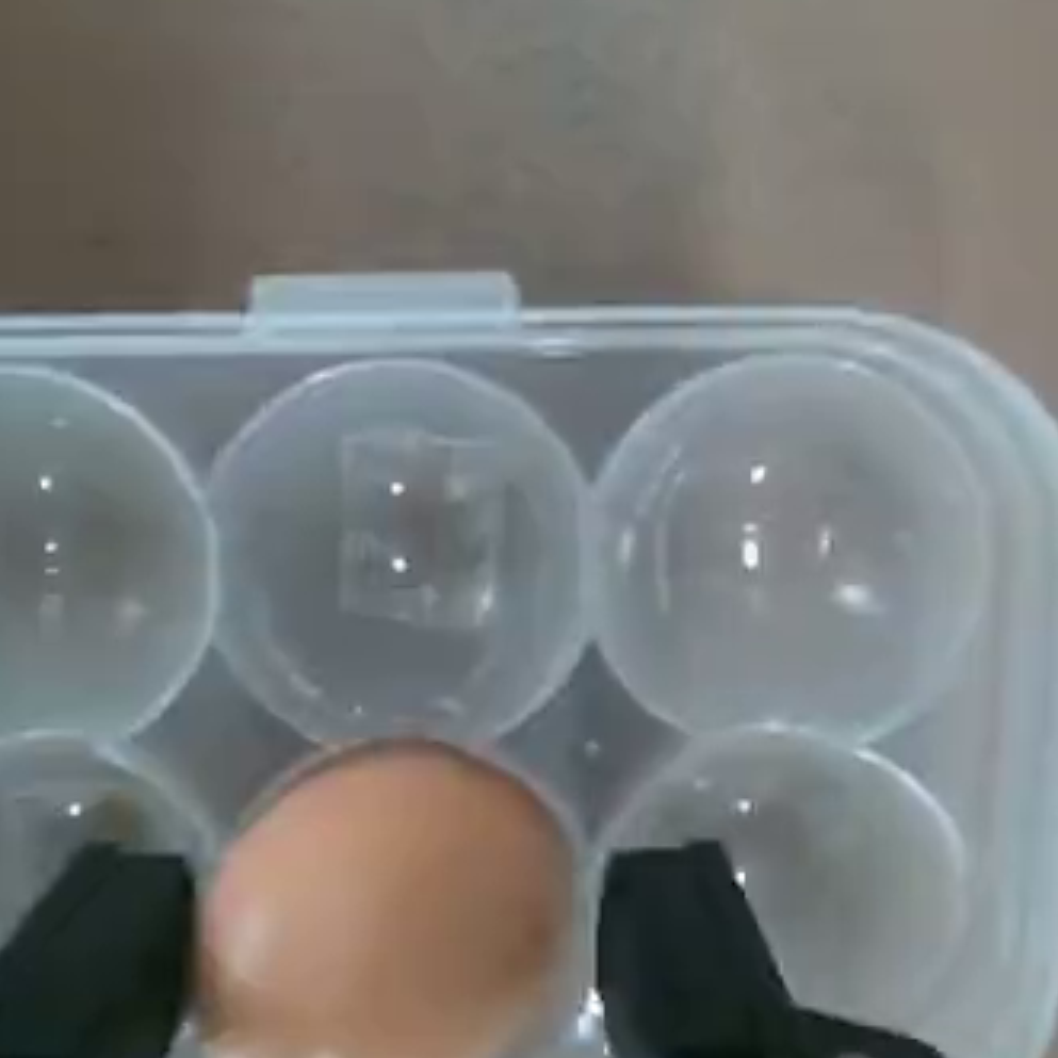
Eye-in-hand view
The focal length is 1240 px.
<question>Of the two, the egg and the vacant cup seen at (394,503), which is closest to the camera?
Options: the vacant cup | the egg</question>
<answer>the egg</answer>
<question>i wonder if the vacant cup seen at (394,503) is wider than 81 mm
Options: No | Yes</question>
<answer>No</answer>
